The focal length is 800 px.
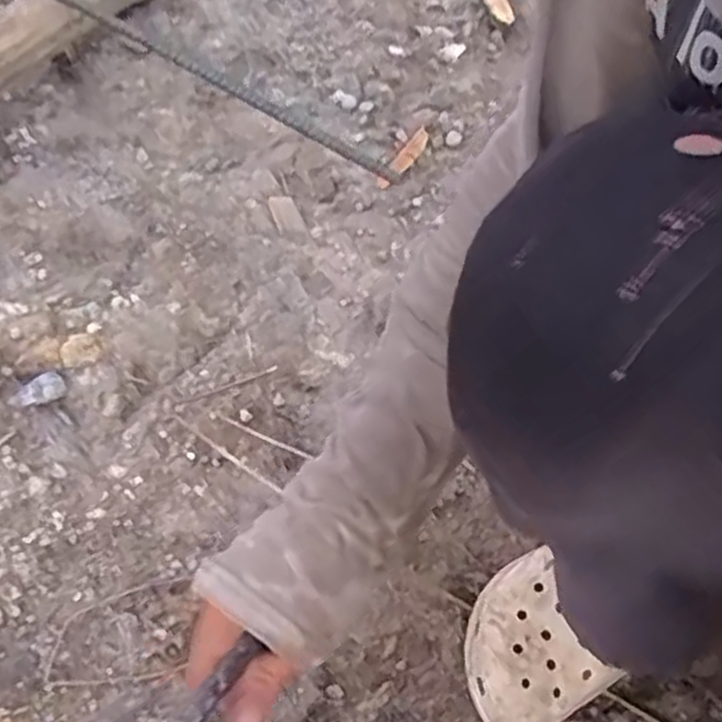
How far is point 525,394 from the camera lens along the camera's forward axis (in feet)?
0.831

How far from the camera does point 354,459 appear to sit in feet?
1.396

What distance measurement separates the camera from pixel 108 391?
0.619 m

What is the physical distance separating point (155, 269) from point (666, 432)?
1.688 ft

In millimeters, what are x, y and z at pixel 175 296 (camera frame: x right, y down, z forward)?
(-148, -51, 657)

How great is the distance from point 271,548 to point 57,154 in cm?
46.1

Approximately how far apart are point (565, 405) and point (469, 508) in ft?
1.301

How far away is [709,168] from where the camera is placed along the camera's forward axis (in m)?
0.225

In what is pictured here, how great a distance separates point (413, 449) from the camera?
1.406ft

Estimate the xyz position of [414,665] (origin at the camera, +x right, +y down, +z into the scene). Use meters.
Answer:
(0.039, 0.223, 0.573)

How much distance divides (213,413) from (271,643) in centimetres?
26.7

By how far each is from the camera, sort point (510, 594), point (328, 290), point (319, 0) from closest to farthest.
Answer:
point (510, 594), point (328, 290), point (319, 0)

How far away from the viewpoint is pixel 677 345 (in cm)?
21.8

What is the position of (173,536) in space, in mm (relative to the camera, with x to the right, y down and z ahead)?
(-133, 126, 577)

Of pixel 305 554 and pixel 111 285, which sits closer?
pixel 305 554

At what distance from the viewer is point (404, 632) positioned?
57.9 cm

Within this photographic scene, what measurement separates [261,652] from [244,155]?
50.1 centimetres

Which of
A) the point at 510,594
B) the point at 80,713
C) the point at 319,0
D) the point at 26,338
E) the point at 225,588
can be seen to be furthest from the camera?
the point at 319,0

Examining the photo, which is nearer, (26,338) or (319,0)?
(26,338)

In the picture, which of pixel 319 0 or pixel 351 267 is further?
pixel 319 0

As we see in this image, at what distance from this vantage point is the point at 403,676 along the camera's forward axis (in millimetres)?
570

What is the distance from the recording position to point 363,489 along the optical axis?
41.8 cm

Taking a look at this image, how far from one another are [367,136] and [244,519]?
0.389 metres
